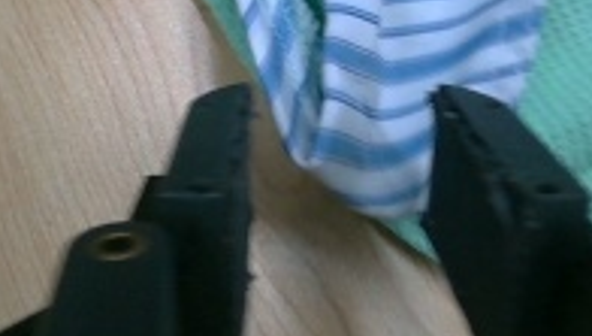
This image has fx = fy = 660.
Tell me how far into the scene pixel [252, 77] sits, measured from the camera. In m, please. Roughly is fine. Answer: Maybe 0.14 meters.
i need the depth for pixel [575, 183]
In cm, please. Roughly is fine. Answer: Estimated at 7 centimeters.
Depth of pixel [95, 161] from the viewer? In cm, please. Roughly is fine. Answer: About 13 centimeters.
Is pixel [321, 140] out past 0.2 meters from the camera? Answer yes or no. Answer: no
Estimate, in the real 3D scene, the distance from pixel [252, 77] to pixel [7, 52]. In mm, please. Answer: Around 49 millimeters, point to point.
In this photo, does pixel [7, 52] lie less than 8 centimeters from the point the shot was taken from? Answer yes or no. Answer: no
